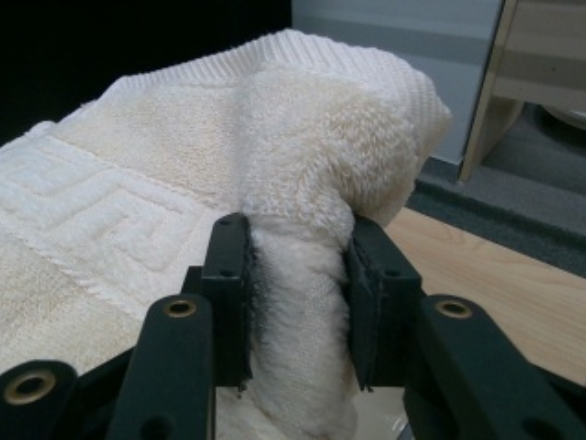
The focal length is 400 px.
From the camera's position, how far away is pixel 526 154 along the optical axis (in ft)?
4.986

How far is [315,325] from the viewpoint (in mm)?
82

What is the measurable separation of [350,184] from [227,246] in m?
0.033

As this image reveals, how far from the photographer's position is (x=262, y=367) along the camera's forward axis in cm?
8.1

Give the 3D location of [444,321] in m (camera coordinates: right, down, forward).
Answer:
(0.024, 0.017, 0.067)

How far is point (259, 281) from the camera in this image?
0.286ft

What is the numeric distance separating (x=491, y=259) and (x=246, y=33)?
0.980 m

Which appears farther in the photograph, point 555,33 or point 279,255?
point 555,33

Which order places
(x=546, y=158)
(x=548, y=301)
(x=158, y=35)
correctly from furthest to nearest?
(x=546, y=158) → (x=158, y=35) → (x=548, y=301)

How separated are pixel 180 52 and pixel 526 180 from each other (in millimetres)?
1188

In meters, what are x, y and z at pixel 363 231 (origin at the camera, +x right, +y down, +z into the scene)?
(0.016, 0.003, 0.091)

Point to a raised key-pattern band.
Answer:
[81,220]

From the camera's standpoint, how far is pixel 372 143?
9.3 centimetres

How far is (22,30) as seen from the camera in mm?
695

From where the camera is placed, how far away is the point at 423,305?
0.072 metres

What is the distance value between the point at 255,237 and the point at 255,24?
1.195 m

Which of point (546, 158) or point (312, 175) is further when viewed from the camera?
point (546, 158)

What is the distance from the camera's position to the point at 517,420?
49 millimetres
